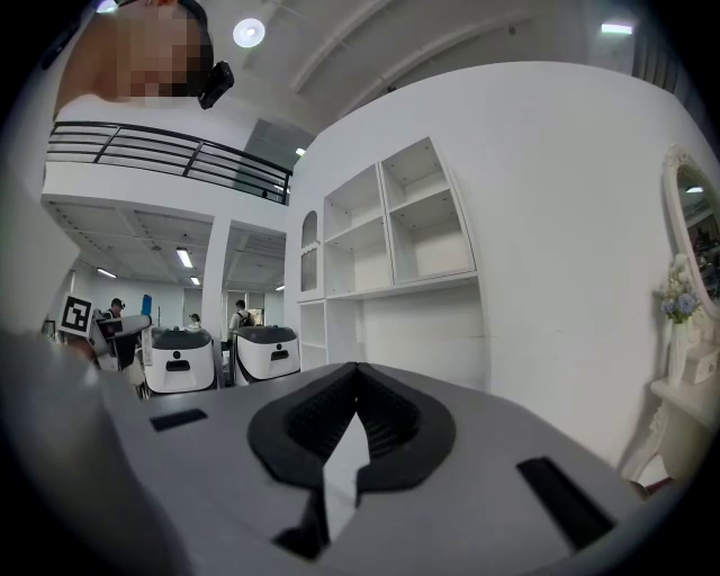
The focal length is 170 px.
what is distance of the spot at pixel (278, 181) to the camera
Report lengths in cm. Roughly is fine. 250 centimeters
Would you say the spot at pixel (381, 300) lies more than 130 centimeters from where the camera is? no
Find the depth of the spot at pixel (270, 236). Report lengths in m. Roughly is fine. 2.39 meters
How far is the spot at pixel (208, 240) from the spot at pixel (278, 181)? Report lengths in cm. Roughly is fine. 164 centimeters
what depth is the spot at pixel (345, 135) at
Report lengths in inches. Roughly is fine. 57 inches
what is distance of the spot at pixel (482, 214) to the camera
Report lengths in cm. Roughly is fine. 63 centimeters
